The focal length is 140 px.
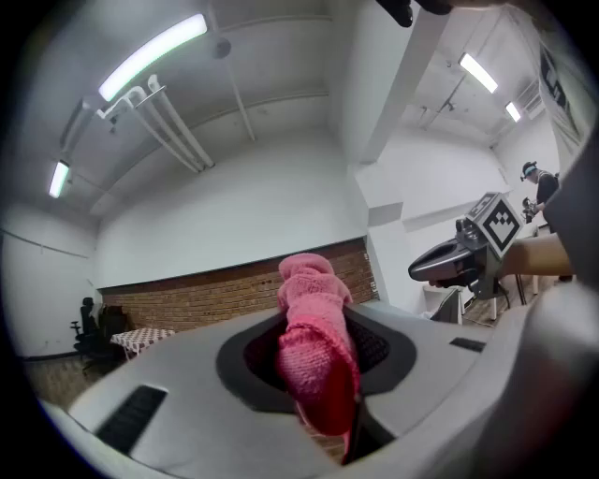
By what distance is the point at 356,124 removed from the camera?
103.1 centimetres

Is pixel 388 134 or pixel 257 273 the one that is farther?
pixel 257 273

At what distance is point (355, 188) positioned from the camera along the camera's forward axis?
127.1 cm

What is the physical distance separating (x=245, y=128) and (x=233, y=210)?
3.504 feet

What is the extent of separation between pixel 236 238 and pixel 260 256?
321mm

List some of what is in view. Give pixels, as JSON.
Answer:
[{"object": "cloth", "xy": [314, 345]}]

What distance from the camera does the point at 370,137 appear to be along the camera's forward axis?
93.1cm

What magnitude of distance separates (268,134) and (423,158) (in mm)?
2255

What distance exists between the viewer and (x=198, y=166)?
4.679 feet

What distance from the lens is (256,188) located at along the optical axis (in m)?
1.437

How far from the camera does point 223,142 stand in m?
1.501

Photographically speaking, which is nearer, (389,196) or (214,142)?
(389,196)

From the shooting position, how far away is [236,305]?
128.6cm

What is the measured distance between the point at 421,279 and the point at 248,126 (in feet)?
6.396

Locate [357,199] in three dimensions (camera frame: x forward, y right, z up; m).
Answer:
(1.304, 0.509, 0.365)

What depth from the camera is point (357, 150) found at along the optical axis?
1.187 metres

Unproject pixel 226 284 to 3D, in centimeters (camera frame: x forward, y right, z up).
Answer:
(133.6, -83.3, -50.7)

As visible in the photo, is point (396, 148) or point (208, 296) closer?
point (208, 296)
